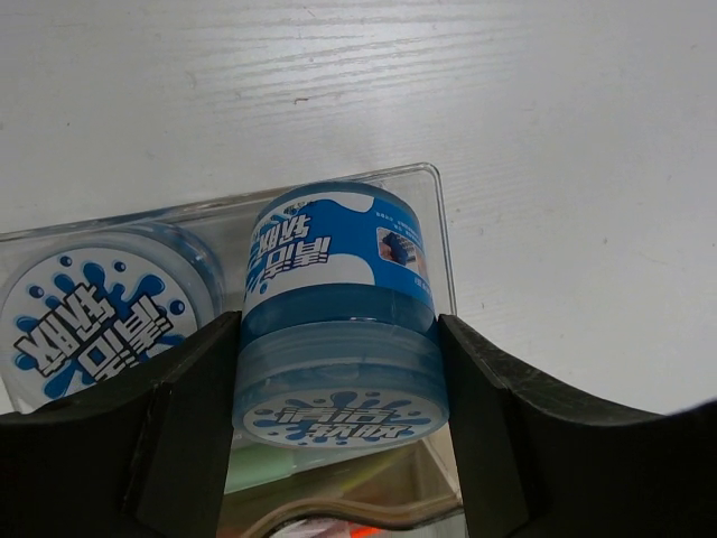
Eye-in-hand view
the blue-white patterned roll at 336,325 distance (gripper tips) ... 38 mm
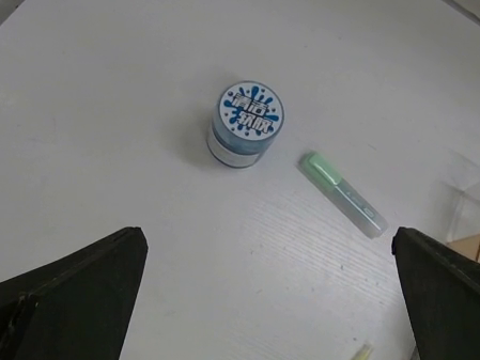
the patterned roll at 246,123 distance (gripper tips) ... 242 mm
